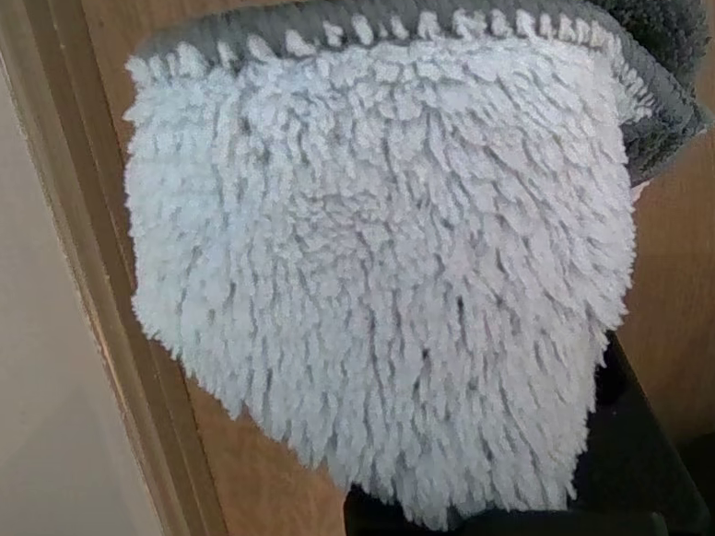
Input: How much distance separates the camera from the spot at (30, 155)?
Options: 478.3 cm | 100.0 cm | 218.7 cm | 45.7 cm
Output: 45.7 cm
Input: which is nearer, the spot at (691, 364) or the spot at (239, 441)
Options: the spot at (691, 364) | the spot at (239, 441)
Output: the spot at (691, 364)
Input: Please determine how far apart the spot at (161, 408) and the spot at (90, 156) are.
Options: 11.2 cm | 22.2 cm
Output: 22.2 cm
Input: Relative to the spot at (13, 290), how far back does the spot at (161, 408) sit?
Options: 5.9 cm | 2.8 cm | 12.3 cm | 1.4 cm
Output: 12.3 cm
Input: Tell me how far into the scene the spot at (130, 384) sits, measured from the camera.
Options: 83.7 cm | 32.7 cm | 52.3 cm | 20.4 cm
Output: 52.3 cm
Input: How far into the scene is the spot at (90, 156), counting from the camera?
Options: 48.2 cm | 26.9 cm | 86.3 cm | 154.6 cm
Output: 48.2 cm
